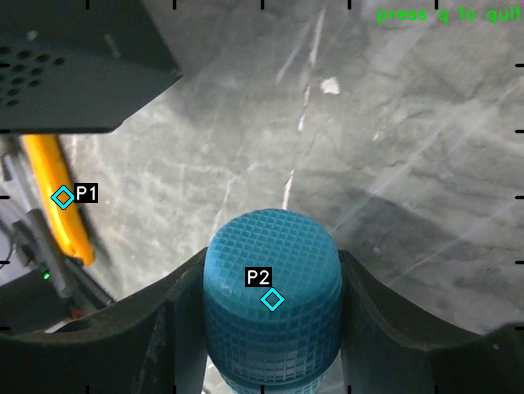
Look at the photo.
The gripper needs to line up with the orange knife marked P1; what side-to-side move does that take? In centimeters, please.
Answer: left: 16.9 cm
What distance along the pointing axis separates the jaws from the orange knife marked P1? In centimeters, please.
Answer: 11.0 cm
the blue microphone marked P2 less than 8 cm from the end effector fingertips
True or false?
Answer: true
